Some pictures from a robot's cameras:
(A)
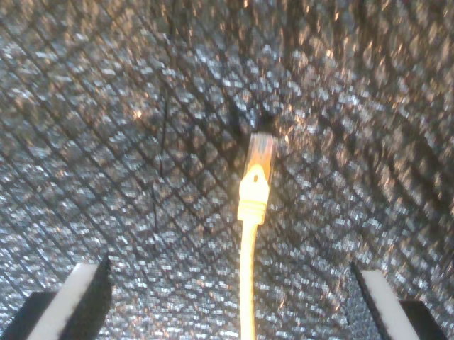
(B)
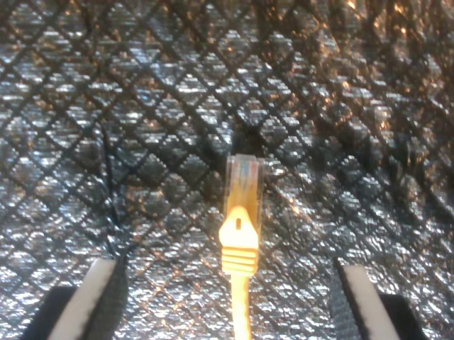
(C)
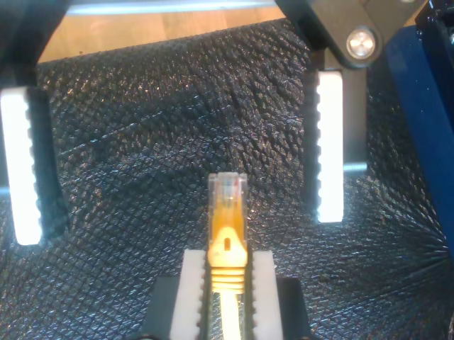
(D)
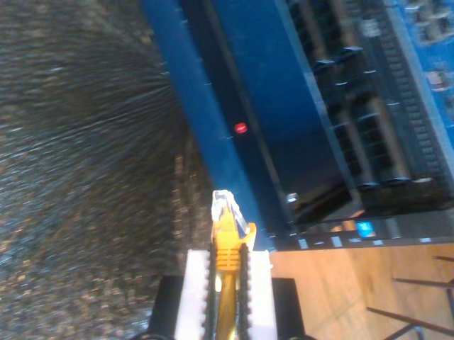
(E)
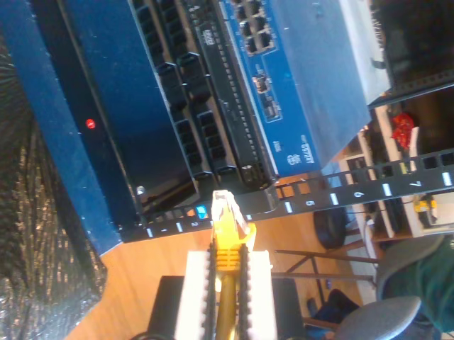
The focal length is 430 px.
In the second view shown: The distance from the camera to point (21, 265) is 14.3 cm.
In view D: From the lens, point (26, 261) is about 29.7 cm away.
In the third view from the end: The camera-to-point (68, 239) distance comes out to 44.7 cm.
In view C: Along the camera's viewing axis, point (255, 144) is 47.8 cm out.
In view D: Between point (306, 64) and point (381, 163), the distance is 10.7 cm.
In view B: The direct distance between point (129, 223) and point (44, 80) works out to 5.1 cm.
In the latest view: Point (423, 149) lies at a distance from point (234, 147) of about 236.5 cm.
